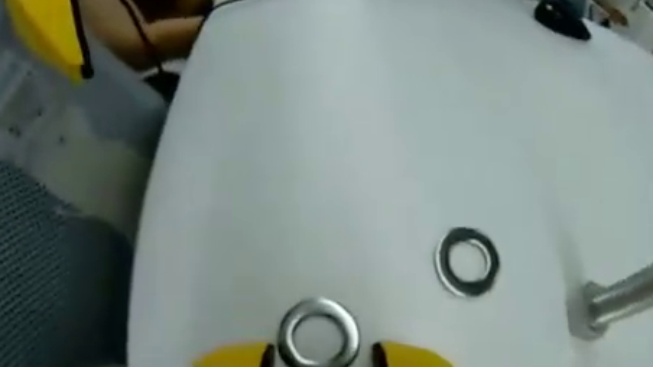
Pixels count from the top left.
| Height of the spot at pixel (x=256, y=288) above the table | 0.0 in |
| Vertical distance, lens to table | 5.5 in |
